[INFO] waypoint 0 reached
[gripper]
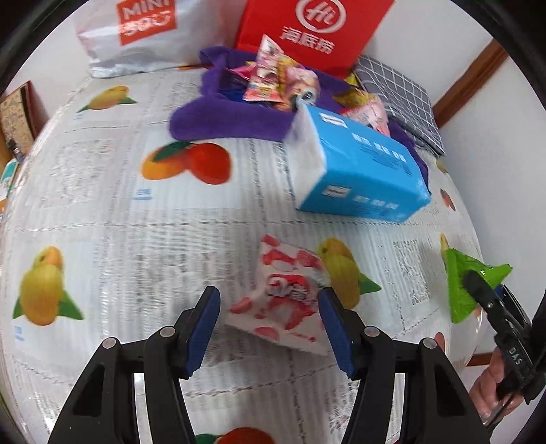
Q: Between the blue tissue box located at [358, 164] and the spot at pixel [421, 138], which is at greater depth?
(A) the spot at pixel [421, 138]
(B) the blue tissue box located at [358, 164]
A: A
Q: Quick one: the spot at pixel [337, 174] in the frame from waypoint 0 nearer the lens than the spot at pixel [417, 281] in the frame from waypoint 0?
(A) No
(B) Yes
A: B
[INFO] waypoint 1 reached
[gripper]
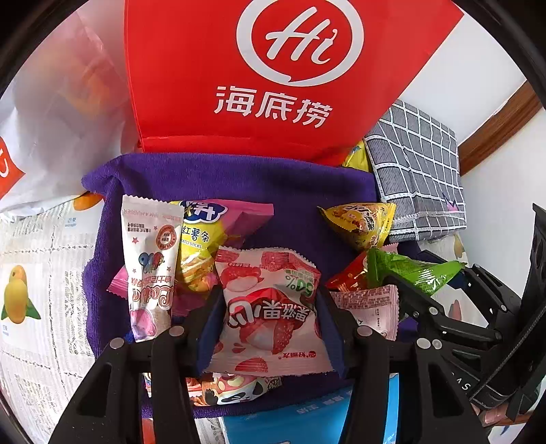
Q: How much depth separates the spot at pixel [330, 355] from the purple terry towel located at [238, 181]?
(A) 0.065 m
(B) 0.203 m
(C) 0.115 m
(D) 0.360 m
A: C
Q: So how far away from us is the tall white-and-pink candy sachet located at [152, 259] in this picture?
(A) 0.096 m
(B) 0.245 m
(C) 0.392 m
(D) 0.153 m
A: A
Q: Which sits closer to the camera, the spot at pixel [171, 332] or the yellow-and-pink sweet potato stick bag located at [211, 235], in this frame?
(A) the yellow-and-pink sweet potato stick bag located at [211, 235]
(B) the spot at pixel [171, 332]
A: B
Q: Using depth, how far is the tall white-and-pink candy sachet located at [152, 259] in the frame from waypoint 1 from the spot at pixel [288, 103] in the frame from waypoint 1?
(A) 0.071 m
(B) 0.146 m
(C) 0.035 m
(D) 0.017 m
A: B
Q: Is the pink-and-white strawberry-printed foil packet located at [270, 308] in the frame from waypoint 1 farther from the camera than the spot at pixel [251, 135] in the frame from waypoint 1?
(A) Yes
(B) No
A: B
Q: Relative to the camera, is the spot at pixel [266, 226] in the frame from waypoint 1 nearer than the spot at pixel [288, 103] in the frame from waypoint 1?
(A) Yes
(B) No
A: B
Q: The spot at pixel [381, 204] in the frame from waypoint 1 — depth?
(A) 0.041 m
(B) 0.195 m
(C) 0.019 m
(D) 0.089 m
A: B
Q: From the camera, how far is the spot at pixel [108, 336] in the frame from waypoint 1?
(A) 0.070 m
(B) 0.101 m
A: B
